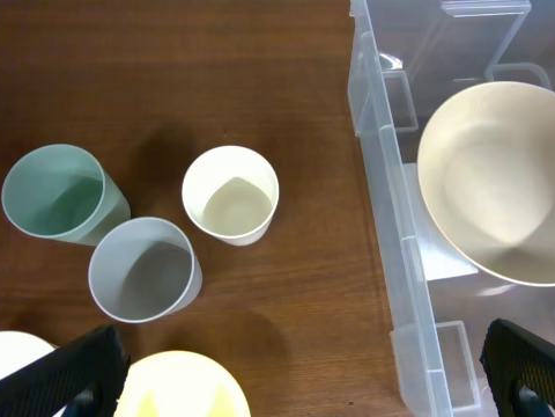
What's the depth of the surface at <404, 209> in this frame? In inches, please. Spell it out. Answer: ten inches
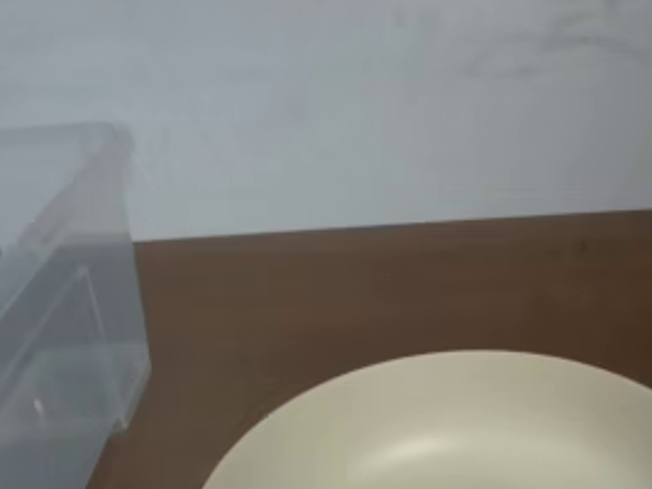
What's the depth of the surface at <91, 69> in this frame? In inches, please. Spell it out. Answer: twenty-four inches
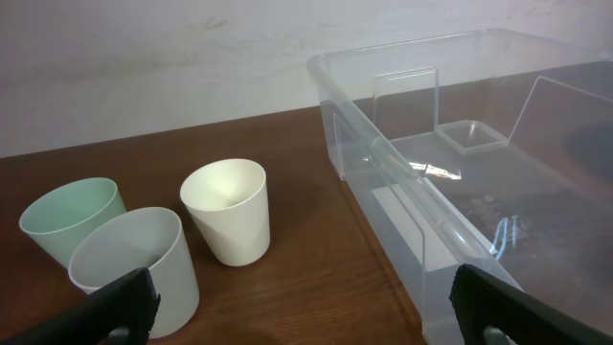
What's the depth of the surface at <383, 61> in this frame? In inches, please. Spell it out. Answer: sixteen inches
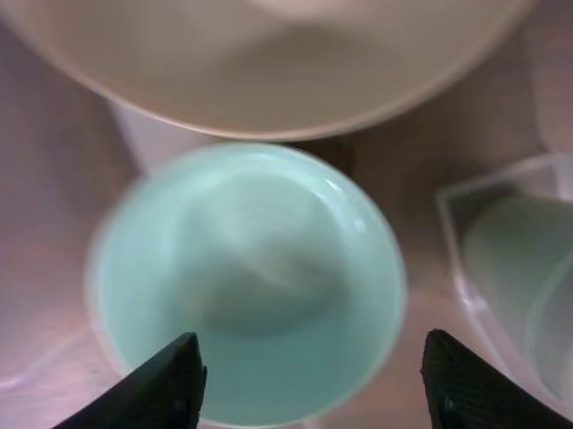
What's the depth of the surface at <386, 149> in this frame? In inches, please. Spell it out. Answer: eight inches
